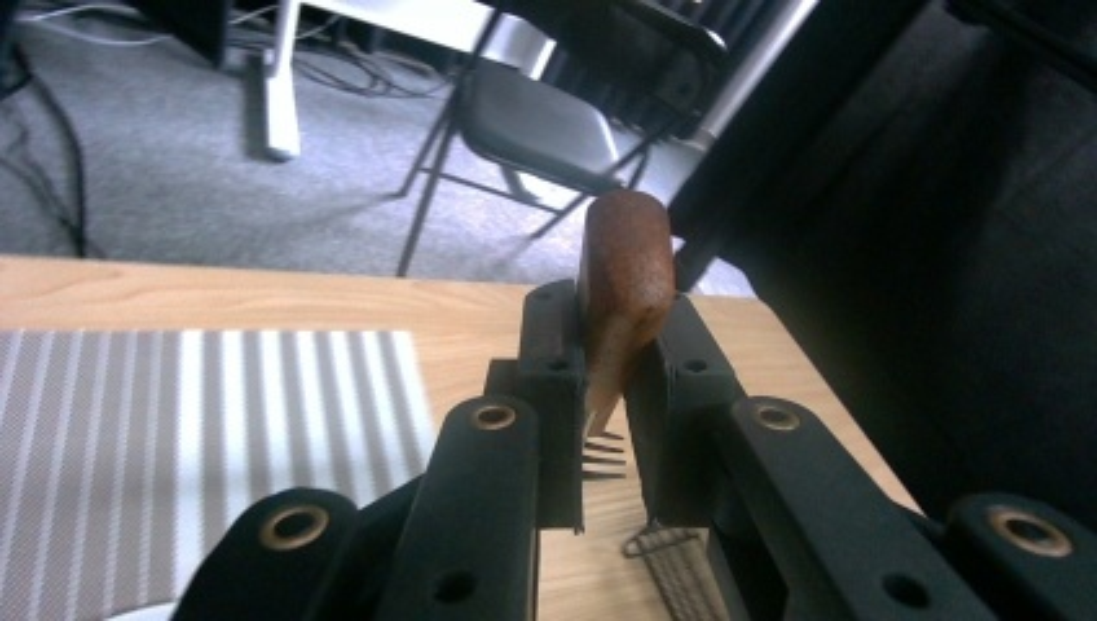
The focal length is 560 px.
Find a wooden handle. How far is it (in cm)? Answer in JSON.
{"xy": [627, 267], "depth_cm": 8.0}
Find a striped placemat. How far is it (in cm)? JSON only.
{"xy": [166, 425], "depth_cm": 31.4}
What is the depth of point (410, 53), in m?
2.108
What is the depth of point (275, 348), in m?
0.377
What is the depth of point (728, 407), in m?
0.073
